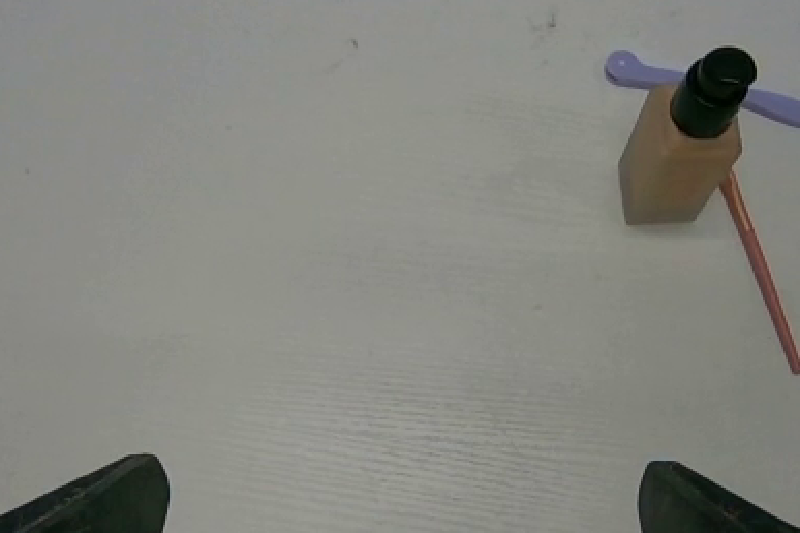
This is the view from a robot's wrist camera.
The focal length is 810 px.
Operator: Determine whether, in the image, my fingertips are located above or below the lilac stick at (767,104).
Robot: Below
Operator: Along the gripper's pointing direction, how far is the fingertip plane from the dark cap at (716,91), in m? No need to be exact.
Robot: Approximately 0.17 m
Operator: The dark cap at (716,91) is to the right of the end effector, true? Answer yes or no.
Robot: Yes
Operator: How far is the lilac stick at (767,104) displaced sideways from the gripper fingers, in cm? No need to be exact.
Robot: 16 cm right
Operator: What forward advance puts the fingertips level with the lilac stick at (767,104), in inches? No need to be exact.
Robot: Approximately 10 in
